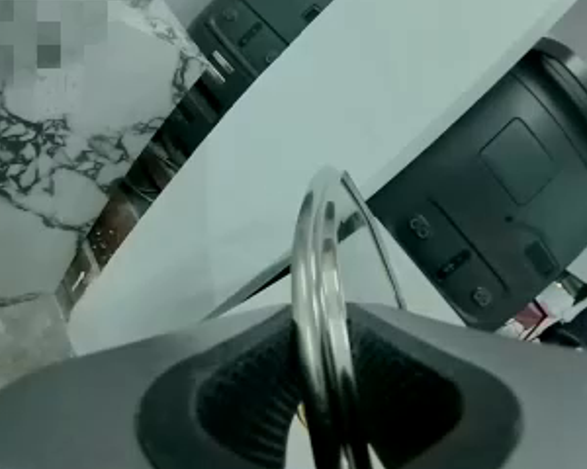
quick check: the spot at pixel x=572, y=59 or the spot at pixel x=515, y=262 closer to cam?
spot at pixel x=572, y=59
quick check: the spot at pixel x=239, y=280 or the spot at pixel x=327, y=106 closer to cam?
spot at pixel x=327, y=106
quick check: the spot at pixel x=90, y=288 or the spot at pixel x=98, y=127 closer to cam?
spot at pixel x=98, y=127
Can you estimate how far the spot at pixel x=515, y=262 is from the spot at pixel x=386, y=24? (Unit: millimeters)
579
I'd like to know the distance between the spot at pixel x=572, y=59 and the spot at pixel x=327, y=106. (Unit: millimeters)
522
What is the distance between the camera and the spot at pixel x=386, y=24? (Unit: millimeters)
282
